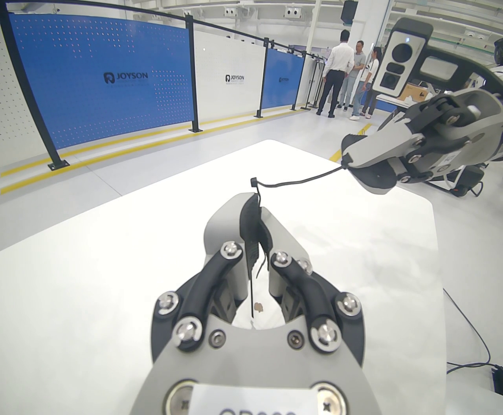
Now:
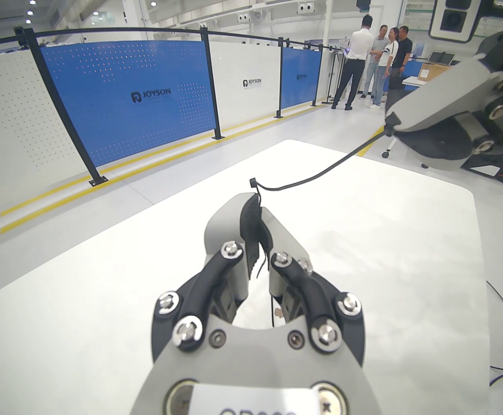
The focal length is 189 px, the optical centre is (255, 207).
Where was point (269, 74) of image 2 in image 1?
[252, 72]
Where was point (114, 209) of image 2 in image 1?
[75, 197]
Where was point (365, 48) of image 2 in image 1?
[345, 61]
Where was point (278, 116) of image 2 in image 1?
[258, 116]
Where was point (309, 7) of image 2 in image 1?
[295, 12]
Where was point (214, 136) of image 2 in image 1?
[192, 129]
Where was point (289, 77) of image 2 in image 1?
[271, 78]
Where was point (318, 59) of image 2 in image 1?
[301, 64]
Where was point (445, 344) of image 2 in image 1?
[412, 335]
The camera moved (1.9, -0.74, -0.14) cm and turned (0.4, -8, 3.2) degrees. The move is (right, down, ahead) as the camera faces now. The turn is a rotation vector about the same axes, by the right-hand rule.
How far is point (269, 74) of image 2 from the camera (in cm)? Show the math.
Same point in image 1: (252, 72)
Lens distortion: small
With the camera's turn undone = (252, 72) rotated by (-0.4, 8, -3.2) degrees = (271, 73)
Parallax in x = 271 - 269 = 2 px, too small to triangulate
Depth ≈ 280.6 cm
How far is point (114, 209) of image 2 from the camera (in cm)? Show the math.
Same point in image 1: (75, 197)
Lens distortion: too large to triangulate
Depth ≈ 140.7 cm
